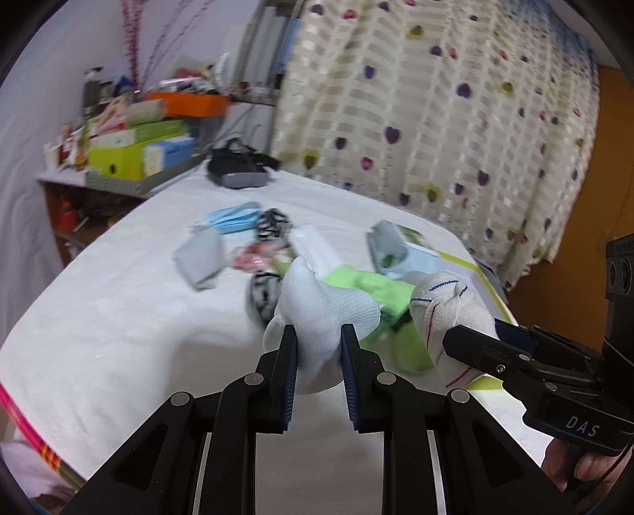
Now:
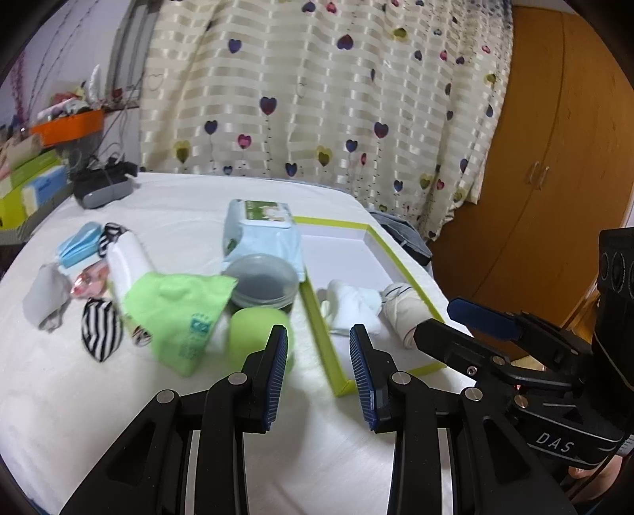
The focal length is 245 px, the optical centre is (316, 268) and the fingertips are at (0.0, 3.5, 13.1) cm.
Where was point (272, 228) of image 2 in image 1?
[426, 254]
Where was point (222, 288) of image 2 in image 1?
[406, 292]
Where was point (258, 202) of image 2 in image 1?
[405, 228]
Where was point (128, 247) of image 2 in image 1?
[317, 238]
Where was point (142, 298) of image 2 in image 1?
[341, 285]
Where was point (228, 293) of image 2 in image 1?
[409, 298]
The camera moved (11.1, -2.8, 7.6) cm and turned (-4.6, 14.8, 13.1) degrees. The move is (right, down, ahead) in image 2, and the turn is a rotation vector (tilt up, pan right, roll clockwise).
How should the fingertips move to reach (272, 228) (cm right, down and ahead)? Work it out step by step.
Match in image 1: (426, 254)
Lens distortion: too large to triangulate
Depth ≈ 27.8 cm
Right of the camera ≈ -5.2 cm
Down from the camera ≈ -4.7 cm
Offset = (right, down, depth) − fingertips = (-5.2, -4.7, 27.8) − (0.0, 3.5, 13.1) = (-5.2, -8.2, 14.7) cm
Would closing now pinch that exact spot? no
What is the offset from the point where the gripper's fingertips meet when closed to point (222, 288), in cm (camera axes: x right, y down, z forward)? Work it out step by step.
Match in image 1: (406, 292)
Lens distortion: too large to triangulate
Depth ≈ 19.0 cm
Right of the camera ≈ -7.8 cm
Down from the camera ≈ 1.6 cm
Offset = (right, down, depth) − fingertips = (-7.8, 1.6, 19.0) − (0.0, 3.5, 13.1) = (-7.8, -1.9, 5.9) cm
Would closing now pinch that exact spot? no
